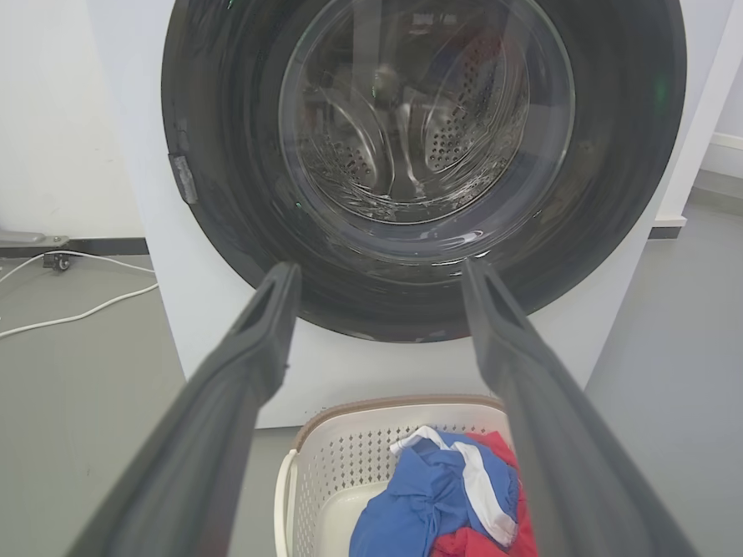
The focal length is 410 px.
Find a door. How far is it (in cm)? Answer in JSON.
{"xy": [377, 270], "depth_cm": 48.5}
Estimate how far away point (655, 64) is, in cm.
36.8
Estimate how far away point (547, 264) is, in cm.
47.5
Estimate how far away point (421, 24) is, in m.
0.390
